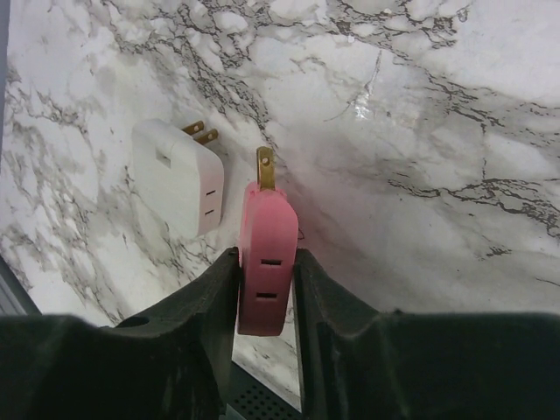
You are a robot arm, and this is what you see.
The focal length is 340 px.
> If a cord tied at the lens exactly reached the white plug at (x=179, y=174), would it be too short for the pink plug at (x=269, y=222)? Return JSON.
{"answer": "no"}
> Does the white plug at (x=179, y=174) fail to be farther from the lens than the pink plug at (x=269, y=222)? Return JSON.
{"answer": "no"}
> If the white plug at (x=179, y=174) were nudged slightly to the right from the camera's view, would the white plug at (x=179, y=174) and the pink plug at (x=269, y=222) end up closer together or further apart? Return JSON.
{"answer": "closer together"}
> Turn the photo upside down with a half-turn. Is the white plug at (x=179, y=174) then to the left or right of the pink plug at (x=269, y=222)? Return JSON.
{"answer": "right"}
